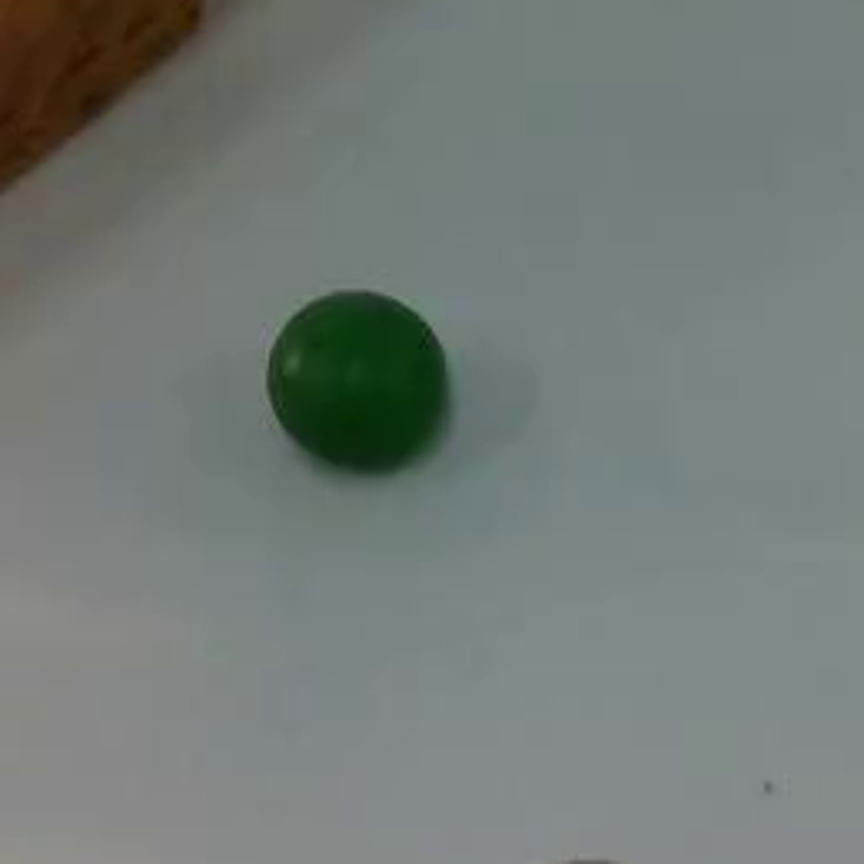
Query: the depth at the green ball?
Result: I'd estimate 49 centimetres.
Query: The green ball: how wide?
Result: Just about 4 centimetres.
